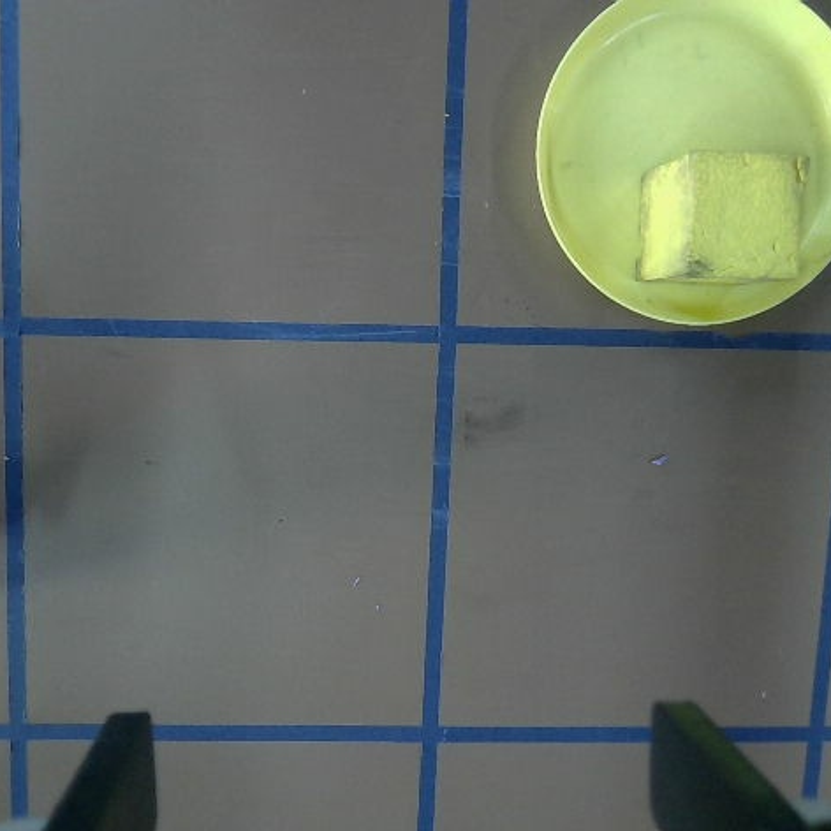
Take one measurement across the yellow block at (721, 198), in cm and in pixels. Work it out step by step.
Physical span ≈ 6.5 cm
Edges: (718, 284), (724, 152)
Span in pixels = √((724 - 718)² + (284 - 152)²) = 132 px
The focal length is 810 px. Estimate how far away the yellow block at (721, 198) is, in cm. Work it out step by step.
Distance = focal length × physical span / span in pixels = 810 × 6.5 / 132 = 39.9 cm
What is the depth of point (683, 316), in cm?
44.6
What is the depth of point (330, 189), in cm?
45.1
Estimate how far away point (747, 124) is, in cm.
45.2
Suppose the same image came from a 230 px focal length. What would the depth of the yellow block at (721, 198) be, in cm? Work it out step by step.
Distance = focal length × physical span / span in pixels = 230 × 6.5 / 132 = 11.3 cm
